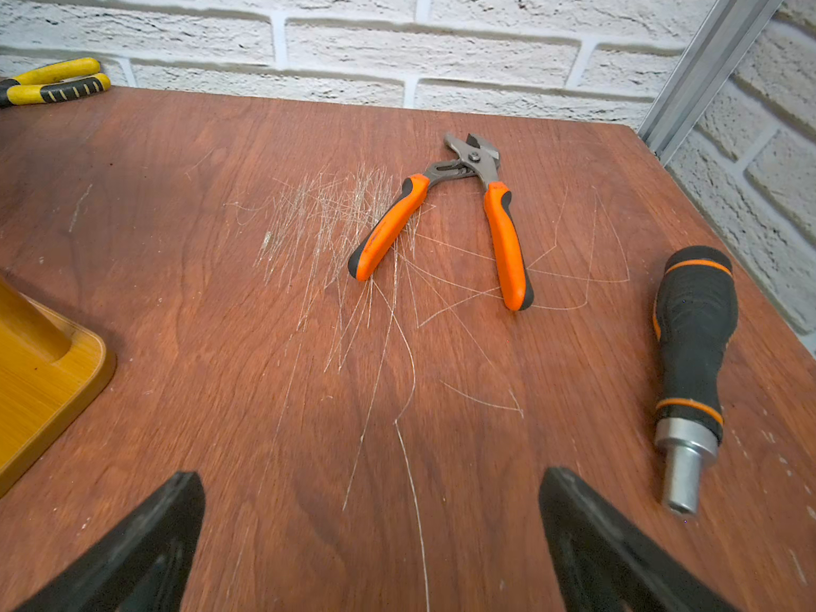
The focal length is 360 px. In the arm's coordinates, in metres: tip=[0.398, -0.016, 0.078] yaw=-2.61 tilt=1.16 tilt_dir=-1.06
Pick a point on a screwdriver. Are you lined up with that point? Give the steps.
Screwdriver: pixel (694, 334)
Spot straight below the gripper: (364, 535)
Gap right in the image ≈ 0.175 m
Gap up in the image ≈ 0.086 m
Image right, in the arm's axes = (cos(yaw), sin(yaw)) = (cos(-2.61), sin(-2.61)) = (-0.862, -0.507)
Image up, in the arm's axes = (-sin(yaw), cos(yaw)) = (0.507, -0.862)
Move = gap right × image right + gap up × image up = 0.175 × (-0.862, -0.507) + 0.086 × (0.507, -0.862) = (-0.107, -0.163) m
Target = tip + move = (0.398, -0.016) + (-0.107, -0.163) = (0.291, -0.179) m
Length of the move = √((-0.107)² + (-0.163)²) = 0.195 m
Lined up (within 0.02 m)? 0.195 ≥ 0.02, so no
